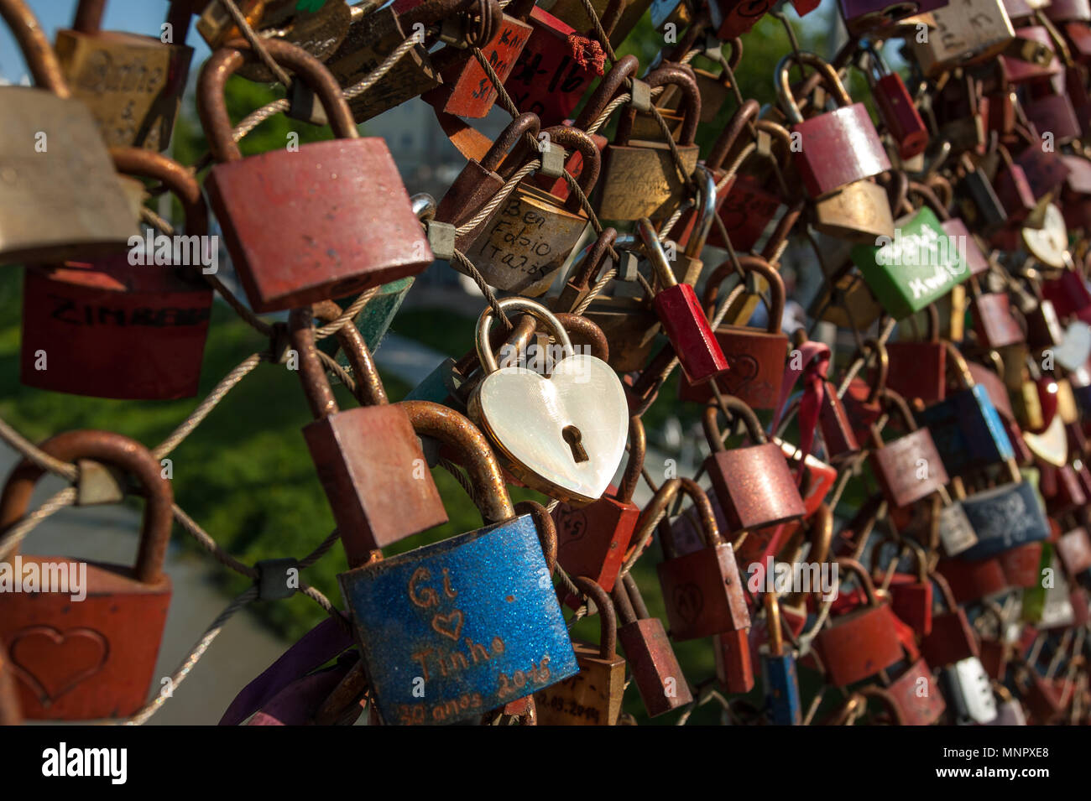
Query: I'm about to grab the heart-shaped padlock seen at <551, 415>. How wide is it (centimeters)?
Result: around 3.8 centimeters
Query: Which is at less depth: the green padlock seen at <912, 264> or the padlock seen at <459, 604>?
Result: the padlock
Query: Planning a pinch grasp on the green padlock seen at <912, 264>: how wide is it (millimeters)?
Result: around 41 millimeters
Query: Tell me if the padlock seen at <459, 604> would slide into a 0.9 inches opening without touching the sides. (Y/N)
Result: N
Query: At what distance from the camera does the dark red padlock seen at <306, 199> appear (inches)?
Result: around 11.7 inches
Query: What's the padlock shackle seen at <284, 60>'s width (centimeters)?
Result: around 3.3 centimeters
